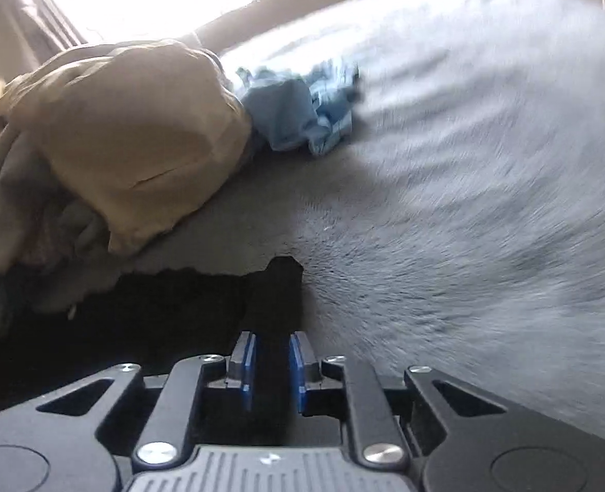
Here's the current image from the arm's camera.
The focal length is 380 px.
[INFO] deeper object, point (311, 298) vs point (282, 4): Point (282, 4)
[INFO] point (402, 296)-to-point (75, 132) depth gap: 9.5 cm
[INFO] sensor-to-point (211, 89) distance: 29.3 cm
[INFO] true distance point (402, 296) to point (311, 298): 4.9 cm
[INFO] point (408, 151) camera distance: 27.2 cm
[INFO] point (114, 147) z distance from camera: 28.7 cm
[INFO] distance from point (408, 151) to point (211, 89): 16.7 cm
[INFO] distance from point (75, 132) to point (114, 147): 4.0 cm
